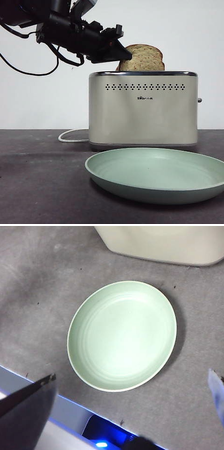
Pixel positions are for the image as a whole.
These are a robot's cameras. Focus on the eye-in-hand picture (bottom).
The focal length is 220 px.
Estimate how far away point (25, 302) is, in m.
0.493
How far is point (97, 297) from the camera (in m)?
0.409
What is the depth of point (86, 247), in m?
0.491
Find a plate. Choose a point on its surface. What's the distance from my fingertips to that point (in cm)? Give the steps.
Where the fingertips would meet: pixel (135, 379), depth ~ 13.4 cm
Plate: pixel (122, 335), depth ~ 38.8 cm
Forward = object depth - fingertip depth = 38.8 - 13.4 = 25.4 cm
Right of the fingertips ~ -2.4 cm
Down from the fingertips ~ -2.9 cm
Straight-line distance = sqrt(forward**2 + right**2 + down**2) = sqrt(25.4**2 + (-2.4)**2 + (-2.9)**2) = 25.7 cm
